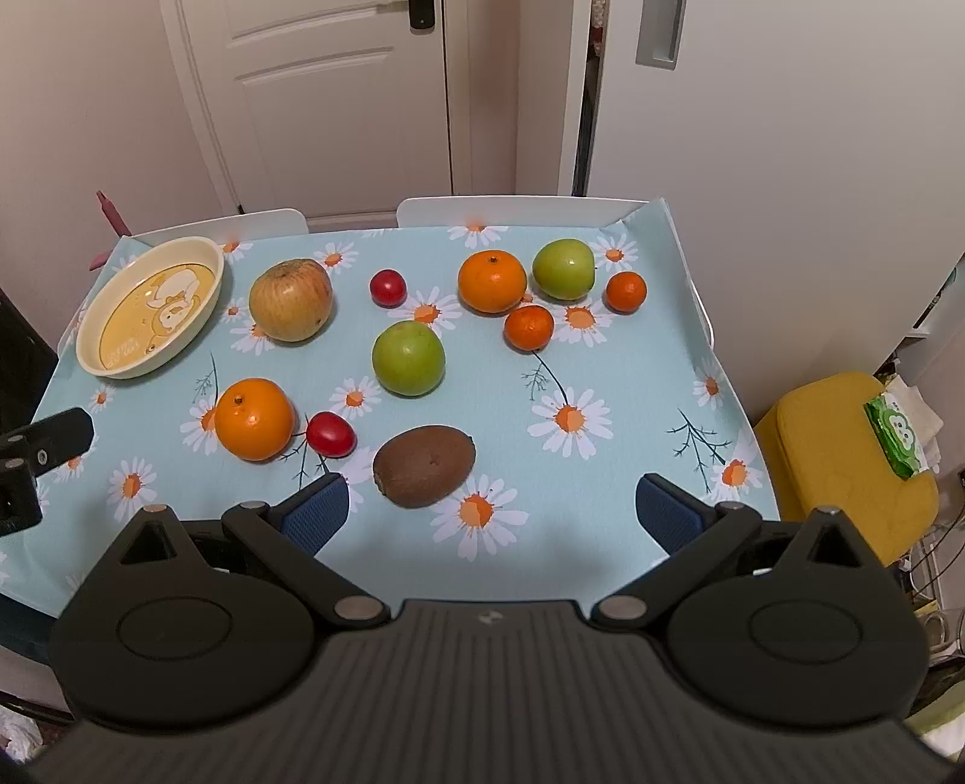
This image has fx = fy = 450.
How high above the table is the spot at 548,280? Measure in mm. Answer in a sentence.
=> Relative to the table, the height of the spot at 548,280 is 25 millimeters.
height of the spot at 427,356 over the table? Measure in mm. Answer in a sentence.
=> Relative to the table, the height of the spot at 427,356 is 37 millimeters.
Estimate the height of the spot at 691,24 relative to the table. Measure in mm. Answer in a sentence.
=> Measured up from the table, the spot at 691,24 is at 234 millimeters.
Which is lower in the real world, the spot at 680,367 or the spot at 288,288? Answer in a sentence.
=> The one that's lower is the spot at 680,367.
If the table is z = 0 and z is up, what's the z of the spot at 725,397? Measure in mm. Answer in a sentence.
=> The spot at 725,397 is 17 millimeters above the table.
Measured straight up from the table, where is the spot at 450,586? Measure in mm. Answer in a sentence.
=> The spot at 450,586 is 0 millimeters above the table.
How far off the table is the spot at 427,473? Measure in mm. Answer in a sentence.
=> Relative to the table, the height of the spot at 427,473 is 35 millimeters.
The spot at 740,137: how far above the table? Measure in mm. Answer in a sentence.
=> Measured up from the table, the spot at 740,137 is at 104 millimeters.
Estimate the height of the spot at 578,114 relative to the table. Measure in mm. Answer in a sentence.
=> Measured up from the table, the spot at 578,114 is at 102 millimeters.
